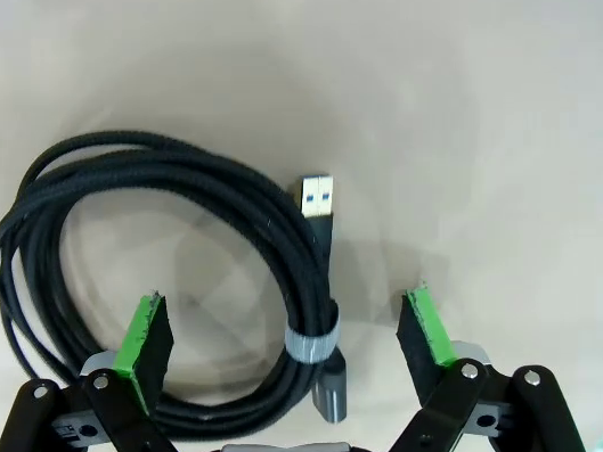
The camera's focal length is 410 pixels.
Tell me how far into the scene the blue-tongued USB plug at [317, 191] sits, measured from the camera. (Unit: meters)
The blue-tongued USB plug at [317, 191] sits about 0.130 meters away.
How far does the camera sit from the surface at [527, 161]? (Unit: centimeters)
Roughly 12.6 centimeters.
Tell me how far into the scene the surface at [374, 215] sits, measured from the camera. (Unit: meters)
Close to 0.135 meters.
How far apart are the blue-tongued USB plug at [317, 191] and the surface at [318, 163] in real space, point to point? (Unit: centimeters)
The distance is about 0.9 centimeters.
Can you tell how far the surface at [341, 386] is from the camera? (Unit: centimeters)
It's about 14.5 centimeters away.
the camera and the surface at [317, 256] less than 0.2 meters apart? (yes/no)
Yes
